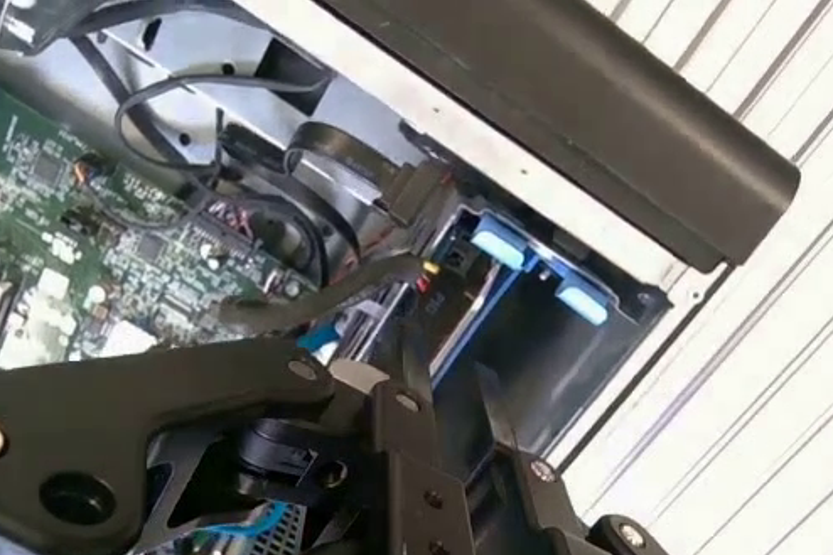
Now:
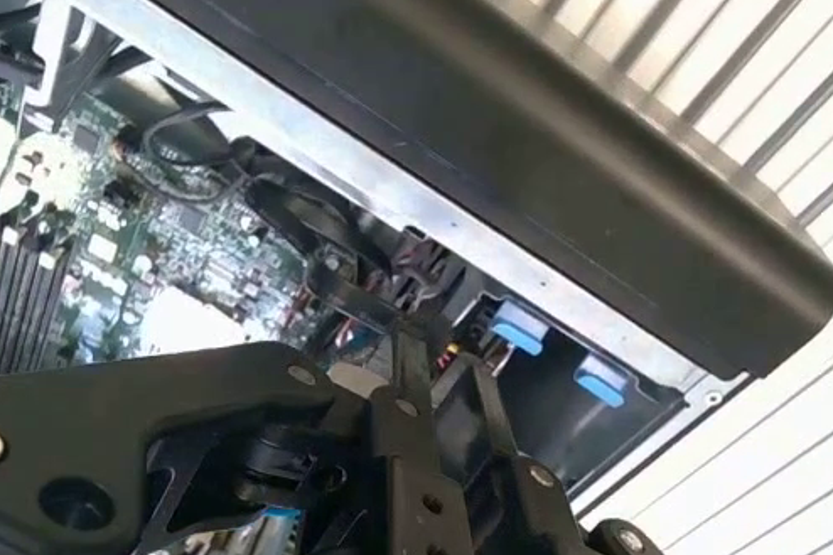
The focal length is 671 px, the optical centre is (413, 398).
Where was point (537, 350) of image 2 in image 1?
[519, 264]
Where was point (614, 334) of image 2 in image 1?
[594, 225]
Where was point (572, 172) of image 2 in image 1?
[546, 53]
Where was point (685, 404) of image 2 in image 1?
[669, 304]
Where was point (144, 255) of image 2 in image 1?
[98, 286]
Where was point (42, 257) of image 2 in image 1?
out of view
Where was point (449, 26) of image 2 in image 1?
out of view
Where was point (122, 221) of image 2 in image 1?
[77, 254]
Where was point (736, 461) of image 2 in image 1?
[703, 493]
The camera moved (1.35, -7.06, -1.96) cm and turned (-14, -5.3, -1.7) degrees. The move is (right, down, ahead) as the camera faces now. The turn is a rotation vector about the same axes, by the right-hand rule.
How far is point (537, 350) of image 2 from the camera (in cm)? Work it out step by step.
Match in image 1: (519, 264)
Lens distortion: small
With the camera's turn undone = (519, 264) rotated by (14, 5.3, 1.7) degrees = (603, 81)
Parallax in y = 81 − 350 = -269 px
Pixels from centre = 81 − 398 = -317 px
Depth = (focal length × move down − pixels from centre × move ahead) ÷ parallax = (671 × (-7.06) − (-317) × (-1.96)) ÷ (-269) = (-4737.26 − 621.32) ÷ (-269) = -5358.58 ÷ (-269) = 19.9 cm
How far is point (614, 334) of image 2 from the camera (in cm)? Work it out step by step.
Match in image 1: (594, 225)
Lens distortion: small
With the camera's turn undone = (594, 225) rotated by (14, 5.3, 1.7) degrees = (694, 32)
Parallax in y = 32 − 334 = -302 px
Pixels from centre = 32 − 398 = -366 px
Depth = (focal length × move down − pixels from centre × move ahead) ÷ parallax = (671 × (-7.06) − (-366) × (-1.96)) ÷ (-302) = (-4737.26 − 717.36) ÷ (-302) = -5454.62 ÷ (-302) = 18.1 cm
